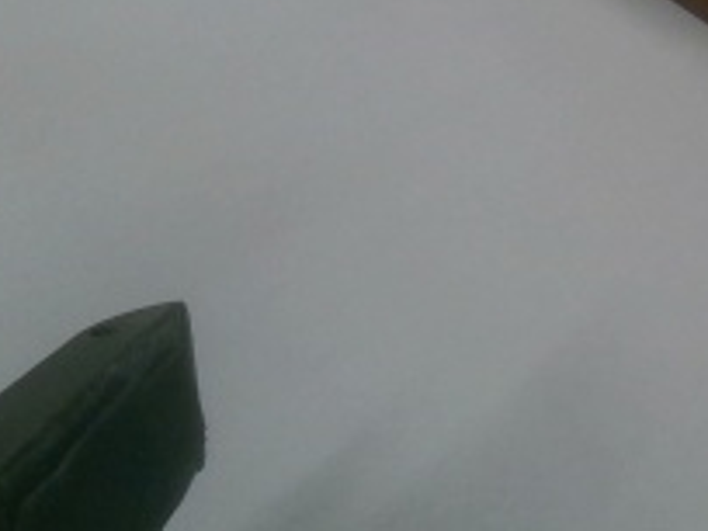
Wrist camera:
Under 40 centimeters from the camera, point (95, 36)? Yes
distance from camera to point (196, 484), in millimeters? 136
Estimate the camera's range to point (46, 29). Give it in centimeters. 21.1
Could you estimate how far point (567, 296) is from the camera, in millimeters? 164
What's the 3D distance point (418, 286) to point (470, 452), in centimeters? 4.0
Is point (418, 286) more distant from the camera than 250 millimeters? No
